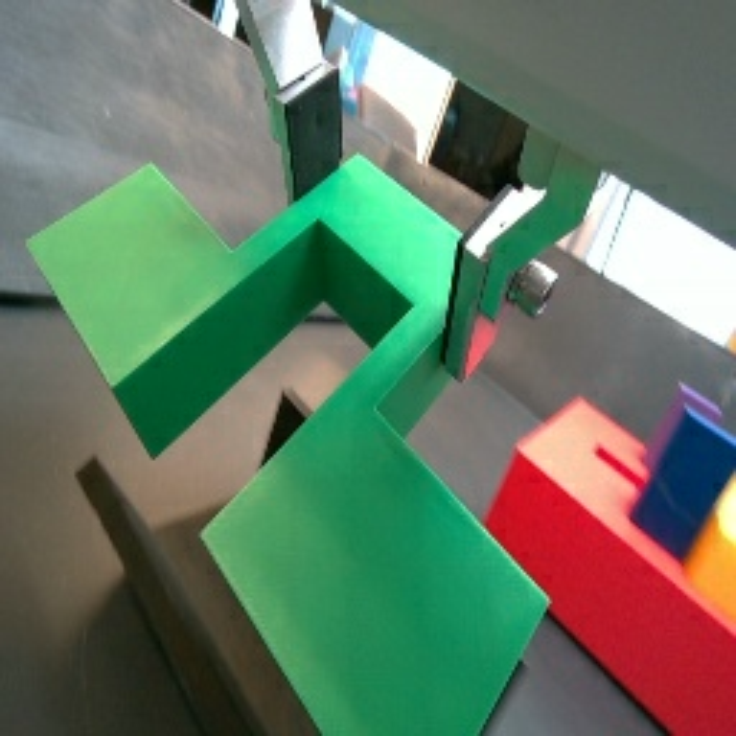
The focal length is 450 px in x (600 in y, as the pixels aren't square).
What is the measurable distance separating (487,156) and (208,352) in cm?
262.2

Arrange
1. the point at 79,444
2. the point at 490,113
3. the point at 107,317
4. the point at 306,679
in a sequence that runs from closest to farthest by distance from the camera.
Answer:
the point at 306,679, the point at 107,317, the point at 79,444, the point at 490,113

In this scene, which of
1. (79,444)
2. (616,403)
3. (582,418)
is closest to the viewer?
(79,444)

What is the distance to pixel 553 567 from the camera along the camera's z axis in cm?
25.0

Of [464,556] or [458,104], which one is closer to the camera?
[464,556]

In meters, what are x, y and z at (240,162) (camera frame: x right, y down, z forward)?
(-0.105, -0.135, 0.392)

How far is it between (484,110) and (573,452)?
2.54 metres

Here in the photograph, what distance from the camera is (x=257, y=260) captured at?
0.14 metres

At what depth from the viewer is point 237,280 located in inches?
5.46

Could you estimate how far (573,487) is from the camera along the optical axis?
0.25m

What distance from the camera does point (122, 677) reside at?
13.3 centimetres

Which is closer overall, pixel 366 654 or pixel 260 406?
pixel 366 654

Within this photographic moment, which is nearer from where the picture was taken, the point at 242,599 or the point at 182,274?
the point at 242,599

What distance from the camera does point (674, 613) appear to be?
219mm

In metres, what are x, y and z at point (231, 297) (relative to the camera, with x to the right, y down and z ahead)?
(-0.040, -0.016, 0.139)

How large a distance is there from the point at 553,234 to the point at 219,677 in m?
0.11

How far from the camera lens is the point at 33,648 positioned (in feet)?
0.42

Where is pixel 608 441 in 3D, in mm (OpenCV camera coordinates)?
(205, 46, 369)

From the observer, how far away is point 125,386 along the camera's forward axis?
127 millimetres

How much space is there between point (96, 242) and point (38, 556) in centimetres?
8.1

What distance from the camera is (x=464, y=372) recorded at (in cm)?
13.3

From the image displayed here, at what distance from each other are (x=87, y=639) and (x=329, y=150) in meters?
0.14

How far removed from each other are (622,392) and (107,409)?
1.645 feet
